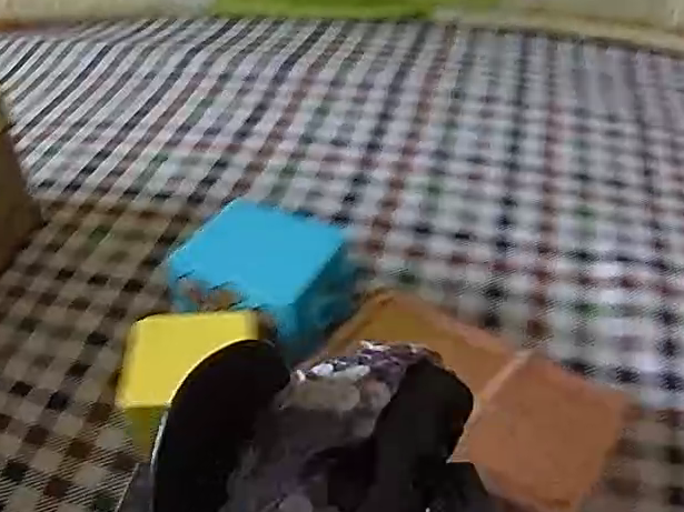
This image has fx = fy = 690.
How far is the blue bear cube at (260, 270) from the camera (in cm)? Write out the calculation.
Real size ≈ 4.6 cm
Endpoints: (188, 240), (351, 308)
Size in the image = √((351 − 188)² + (308 − 240)²) = 177 px
Distance = focal length × real size / size in the image = 690 × 4.6 / 177 = 17.9 cm
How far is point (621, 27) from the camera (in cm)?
30.9
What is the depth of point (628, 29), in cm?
30.8
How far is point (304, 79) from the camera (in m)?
0.307
